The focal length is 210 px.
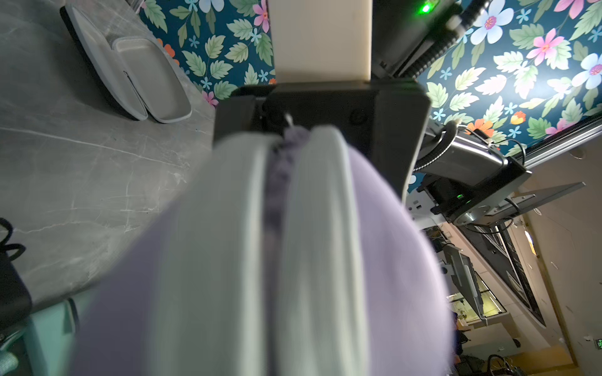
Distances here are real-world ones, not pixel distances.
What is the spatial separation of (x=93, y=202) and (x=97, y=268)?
0.262ft

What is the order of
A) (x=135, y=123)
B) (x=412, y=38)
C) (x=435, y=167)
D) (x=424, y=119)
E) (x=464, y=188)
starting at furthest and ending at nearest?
(x=135, y=123) > (x=464, y=188) > (x=435, y=167) > (x=412, y=38) > (x=424, y=119)

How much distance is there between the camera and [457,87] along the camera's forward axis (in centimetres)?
59.3

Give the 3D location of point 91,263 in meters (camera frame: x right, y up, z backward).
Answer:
(-0.220, -0.076, -0.231)

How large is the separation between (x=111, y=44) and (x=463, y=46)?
0.82 m

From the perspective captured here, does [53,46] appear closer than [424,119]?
No

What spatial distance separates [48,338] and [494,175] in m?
0.49

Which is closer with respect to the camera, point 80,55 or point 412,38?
point 412,38

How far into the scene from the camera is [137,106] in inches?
14.27

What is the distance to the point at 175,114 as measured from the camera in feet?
1.44

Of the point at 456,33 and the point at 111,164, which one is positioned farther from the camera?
the point at 111,164

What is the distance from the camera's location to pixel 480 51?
0.55 m

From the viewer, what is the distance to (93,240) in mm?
243

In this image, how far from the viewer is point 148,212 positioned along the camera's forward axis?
1.024 feet

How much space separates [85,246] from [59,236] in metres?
0.02

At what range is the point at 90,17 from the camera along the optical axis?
0.41m

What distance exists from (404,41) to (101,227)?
35.5 cm

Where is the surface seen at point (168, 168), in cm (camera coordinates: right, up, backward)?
(-22.3, 3.6, -38.2)

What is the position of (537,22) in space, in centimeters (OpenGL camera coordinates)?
(60.5, 38.5, -51.7)

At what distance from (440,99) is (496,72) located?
0.14 metres

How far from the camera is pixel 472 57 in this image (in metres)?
0.56

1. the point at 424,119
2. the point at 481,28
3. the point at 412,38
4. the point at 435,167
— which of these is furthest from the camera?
the point at 481,28

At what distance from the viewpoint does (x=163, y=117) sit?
0.42 meters
